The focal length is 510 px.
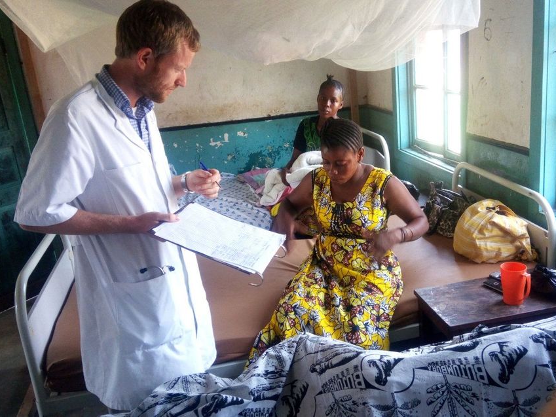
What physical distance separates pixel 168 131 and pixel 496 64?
9.91ft

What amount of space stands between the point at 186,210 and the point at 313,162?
6.98 ft

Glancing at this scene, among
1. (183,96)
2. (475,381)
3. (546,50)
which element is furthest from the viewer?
(183,96)

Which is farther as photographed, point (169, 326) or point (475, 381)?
point (169, 326)

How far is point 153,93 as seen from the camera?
1.58 m

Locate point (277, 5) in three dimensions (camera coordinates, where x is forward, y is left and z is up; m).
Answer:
(2.01, 0.00, 0.79)

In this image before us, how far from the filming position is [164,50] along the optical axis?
150 cm

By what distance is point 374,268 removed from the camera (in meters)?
2.25

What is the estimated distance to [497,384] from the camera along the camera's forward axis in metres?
1.24

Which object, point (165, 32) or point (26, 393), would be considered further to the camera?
point (26, 393)

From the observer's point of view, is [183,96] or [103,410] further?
[183,96]

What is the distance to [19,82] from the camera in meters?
4.13

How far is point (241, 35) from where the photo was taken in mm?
2172

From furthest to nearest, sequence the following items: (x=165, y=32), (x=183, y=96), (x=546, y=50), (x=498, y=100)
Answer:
(x=183, y=96) → (x=498, y=100) → (x=546, y=50) → (x=165, y=32)

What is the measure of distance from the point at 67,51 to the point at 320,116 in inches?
68.6

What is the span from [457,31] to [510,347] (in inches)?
61.9

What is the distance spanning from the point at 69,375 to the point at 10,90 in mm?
2698

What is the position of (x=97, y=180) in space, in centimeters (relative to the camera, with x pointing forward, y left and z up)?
(154, 54, 8)

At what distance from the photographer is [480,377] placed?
125 centimetres

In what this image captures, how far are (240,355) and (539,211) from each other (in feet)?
5.24

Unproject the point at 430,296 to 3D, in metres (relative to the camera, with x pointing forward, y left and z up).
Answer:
(2.06, -0.62, -0.36)

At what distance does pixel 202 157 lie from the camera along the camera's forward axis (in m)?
4.94

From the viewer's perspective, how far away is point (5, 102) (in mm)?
3915
